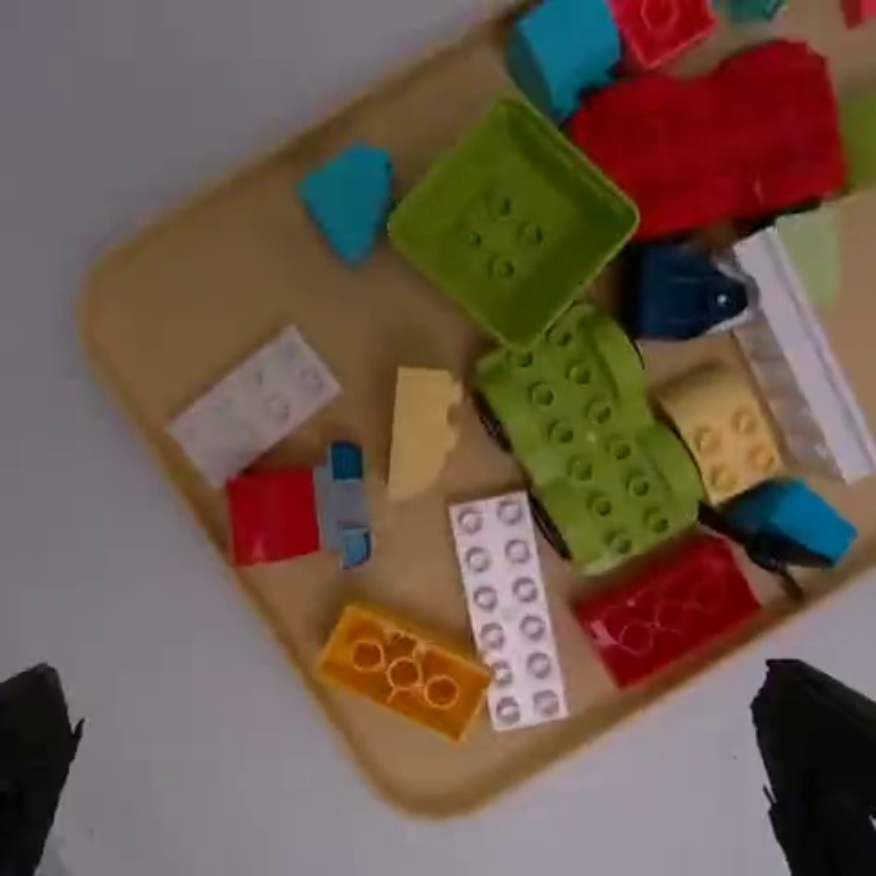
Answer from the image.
Q1. Confirm or deny: the long white brick near (x=508, y=612) is wider than 74 millimetres. (yes/no)
A1. No.

Q2. 54 millimetres of clearance, enough for the orange brick near (x=404, y=672)? (yes/no)
A2. Yes.

Q3. Which is bigger, really: the orange brick near (x=404, y=672) or the long white brick near (x=508, y=612)?
A3. long white brick

Q4. please estimate depth for the green box
Answer in millimetres.
A4. 260

Q5. I want to know how far the green box near (x=511, y=223) is from the long white brick near (x=508, y=612). Answer in millimetres.
A5. 150

Q6. What's the distance to the orange brick near (x=404, y=672) from the camera position? Answer in millimetres.
A6. 276

